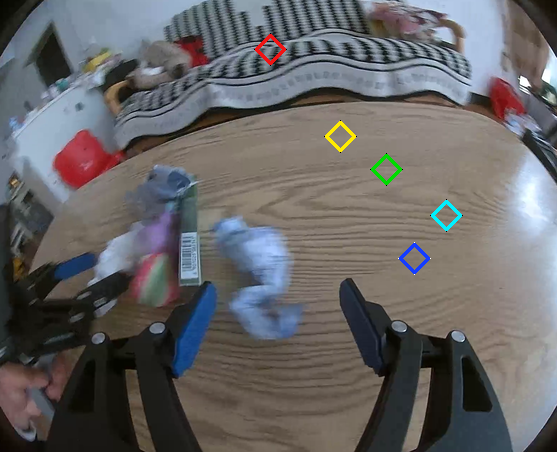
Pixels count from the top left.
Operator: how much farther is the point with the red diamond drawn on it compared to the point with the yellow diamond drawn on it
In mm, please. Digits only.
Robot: 420
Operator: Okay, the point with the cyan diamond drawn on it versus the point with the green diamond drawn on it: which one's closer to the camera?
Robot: point with the cyan diamond drawn on it
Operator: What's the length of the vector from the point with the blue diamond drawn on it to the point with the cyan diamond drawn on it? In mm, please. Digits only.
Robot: 57
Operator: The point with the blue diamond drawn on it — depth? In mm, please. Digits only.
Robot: 136
